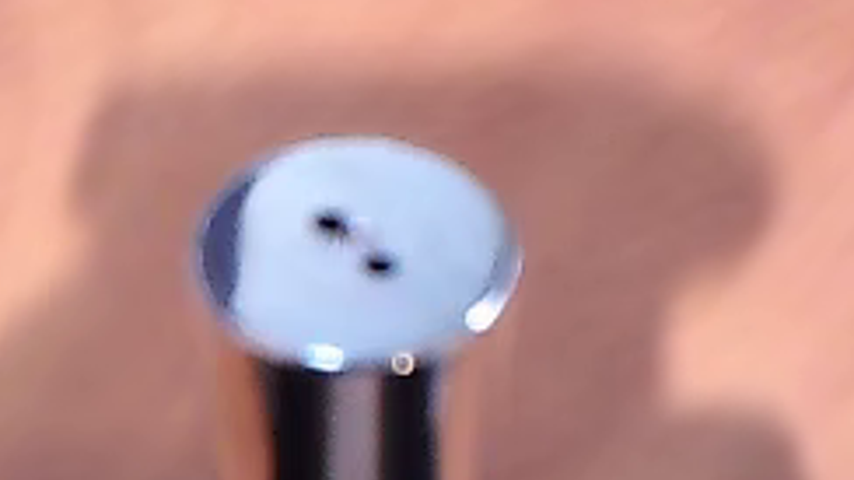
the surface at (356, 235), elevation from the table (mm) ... 141
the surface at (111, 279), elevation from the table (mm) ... 0
